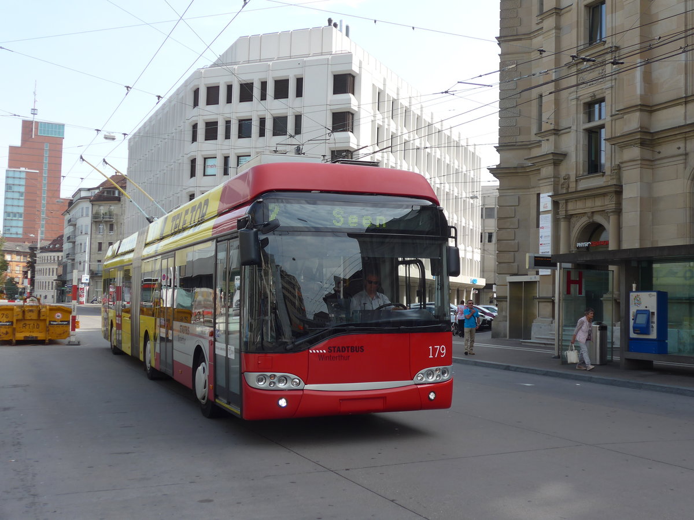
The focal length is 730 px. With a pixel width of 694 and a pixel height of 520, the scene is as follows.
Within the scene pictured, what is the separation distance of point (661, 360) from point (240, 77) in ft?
141

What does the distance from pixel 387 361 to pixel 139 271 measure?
929 cm

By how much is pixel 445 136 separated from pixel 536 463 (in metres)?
61.2

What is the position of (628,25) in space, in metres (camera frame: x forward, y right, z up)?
(24.06, 9.26, 7.72)

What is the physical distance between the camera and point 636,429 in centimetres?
960

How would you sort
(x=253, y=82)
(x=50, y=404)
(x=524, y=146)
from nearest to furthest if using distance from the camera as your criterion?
1. (x=50, y=404)
2. (x=524, y=146)
3. (x=253, y=82)

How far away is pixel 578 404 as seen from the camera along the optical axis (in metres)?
12.1

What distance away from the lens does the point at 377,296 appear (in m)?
7.92

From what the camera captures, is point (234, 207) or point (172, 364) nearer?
point (234, 207)

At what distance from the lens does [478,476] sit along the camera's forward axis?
21.5 feet

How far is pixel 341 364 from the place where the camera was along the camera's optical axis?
7723 millimetres

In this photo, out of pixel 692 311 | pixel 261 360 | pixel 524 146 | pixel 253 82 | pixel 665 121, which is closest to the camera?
pixel 261 360

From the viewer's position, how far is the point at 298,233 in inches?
307

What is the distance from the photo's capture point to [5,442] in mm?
8117

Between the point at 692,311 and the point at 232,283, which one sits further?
the point at 692,311

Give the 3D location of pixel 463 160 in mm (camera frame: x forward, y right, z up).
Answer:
(72875, 11592, 9924)

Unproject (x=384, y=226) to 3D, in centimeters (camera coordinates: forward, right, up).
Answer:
(812, 41, 38)

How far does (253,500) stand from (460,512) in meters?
1.62

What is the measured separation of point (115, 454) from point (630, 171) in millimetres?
20734

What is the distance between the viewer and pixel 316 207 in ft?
26.2

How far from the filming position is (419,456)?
7402mm

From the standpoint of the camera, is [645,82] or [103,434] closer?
[103,434]

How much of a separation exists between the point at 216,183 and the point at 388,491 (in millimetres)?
50807
